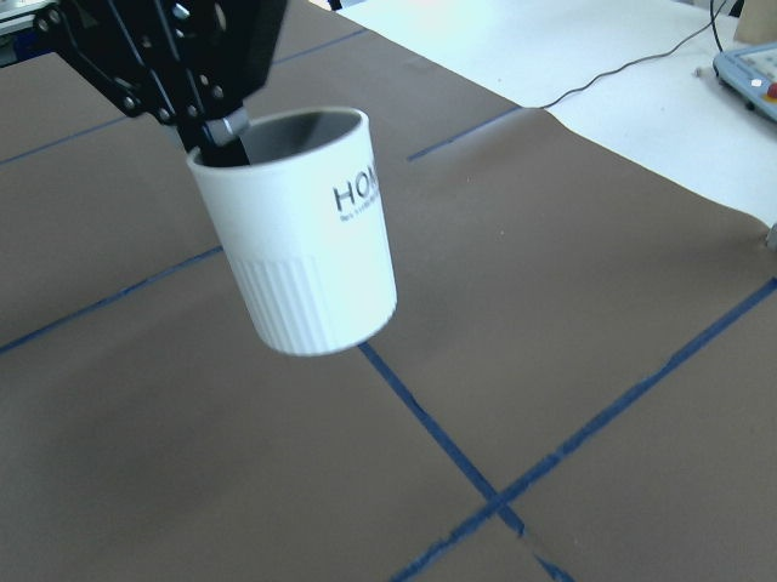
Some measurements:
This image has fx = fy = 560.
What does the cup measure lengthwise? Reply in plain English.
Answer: The longest side of the cup is approximately 13.0 centimeters.
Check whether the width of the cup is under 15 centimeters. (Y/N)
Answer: Y
